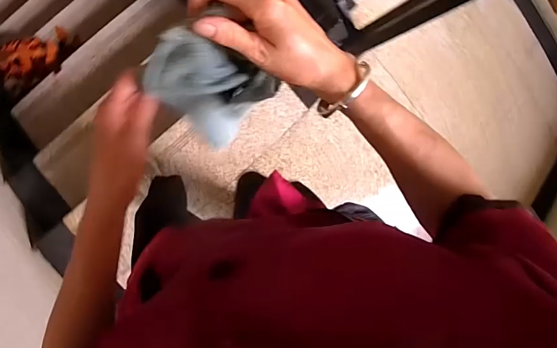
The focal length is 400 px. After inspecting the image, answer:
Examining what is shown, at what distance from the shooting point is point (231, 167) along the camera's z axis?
128.0 cm

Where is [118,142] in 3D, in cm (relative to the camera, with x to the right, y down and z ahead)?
(-13.2, -2.4, 31.1)

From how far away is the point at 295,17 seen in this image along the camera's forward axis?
0.917ft

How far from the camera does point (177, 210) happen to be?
0.878 metres

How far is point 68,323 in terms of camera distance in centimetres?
31.3

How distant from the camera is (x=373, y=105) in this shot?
0.316m

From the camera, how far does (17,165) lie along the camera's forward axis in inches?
58.94

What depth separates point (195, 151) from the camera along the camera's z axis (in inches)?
48.72

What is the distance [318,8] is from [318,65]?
89.0 cm

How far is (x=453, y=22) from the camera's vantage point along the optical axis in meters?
1.489

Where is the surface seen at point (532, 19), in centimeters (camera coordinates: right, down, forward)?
(134.4, -68.1, 163.5)

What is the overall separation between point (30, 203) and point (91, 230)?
1.208 metres

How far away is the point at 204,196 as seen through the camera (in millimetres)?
1271

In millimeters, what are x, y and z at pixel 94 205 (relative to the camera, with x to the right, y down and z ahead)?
(-154, 31, 318)
